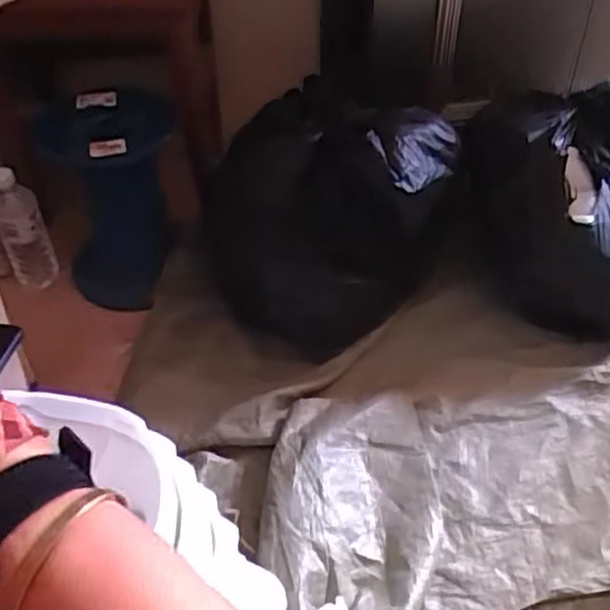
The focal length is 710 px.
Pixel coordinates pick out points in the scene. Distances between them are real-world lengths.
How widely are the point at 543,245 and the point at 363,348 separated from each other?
304 millimetres

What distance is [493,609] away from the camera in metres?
0.81

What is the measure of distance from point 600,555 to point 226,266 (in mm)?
650

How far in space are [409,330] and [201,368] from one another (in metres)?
0.31

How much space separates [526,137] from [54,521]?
91.9cm

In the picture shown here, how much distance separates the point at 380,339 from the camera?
1.06 metres

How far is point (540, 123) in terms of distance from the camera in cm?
102.5

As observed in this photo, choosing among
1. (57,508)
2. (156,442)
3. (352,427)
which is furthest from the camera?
(352,427)

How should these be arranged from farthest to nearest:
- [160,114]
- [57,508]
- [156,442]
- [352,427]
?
[160,114], [352,427], [156,442], [57,508]

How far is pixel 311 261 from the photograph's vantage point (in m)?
1.04

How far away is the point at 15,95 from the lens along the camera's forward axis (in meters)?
1.00

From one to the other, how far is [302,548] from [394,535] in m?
0.12

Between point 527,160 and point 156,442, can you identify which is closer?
point 156,442

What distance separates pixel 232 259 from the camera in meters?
1.09

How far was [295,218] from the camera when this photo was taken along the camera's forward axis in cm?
101.0

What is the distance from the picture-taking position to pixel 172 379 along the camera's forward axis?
101.2 cm

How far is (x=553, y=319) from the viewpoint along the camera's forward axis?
3.571 feet

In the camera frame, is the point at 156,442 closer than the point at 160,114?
Yes

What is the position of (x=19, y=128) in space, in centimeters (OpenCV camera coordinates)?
(-41.0, -25.3, 102.9)

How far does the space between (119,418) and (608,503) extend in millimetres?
671

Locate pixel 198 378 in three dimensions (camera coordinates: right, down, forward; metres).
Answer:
(-0.152, 0.105, 1.019)

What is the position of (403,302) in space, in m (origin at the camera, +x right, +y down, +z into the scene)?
(0.148, -0.004, 1.064)

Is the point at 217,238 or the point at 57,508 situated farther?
the point at 217,238
